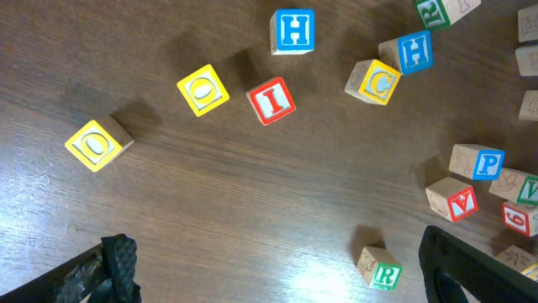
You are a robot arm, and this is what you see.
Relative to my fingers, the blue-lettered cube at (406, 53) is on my right.
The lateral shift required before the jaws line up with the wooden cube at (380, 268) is 112 millimeters to the right.
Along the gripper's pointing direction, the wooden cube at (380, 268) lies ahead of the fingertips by 123 millimeters.
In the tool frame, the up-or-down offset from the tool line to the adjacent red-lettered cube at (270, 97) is 15 millimeters up.
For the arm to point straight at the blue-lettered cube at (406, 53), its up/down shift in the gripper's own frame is 46 millimeters up.
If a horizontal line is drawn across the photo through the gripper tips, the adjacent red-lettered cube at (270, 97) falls above it.
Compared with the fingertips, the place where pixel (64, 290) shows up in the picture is lower.
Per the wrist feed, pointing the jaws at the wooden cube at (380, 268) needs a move down.
